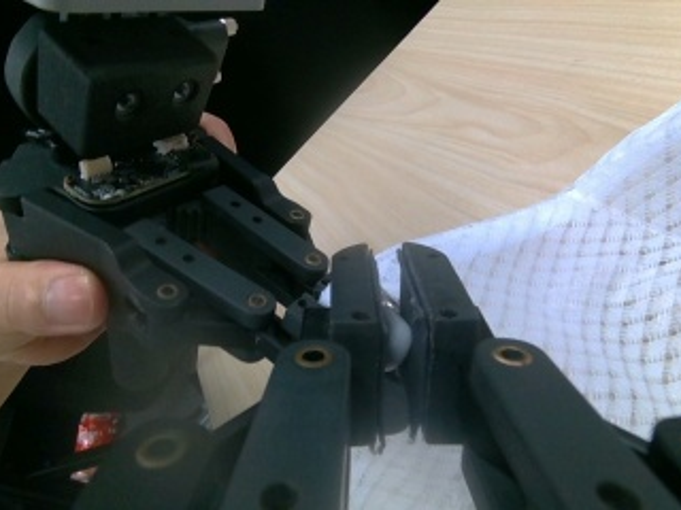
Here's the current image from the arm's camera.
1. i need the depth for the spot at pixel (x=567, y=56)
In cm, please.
26.7
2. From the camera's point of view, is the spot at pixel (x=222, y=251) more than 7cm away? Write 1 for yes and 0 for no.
1
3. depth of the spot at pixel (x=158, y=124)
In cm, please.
15.7
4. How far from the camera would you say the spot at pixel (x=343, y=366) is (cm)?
6.6
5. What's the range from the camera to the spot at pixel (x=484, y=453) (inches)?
2.7
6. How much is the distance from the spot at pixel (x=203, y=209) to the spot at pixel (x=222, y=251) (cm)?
1.6
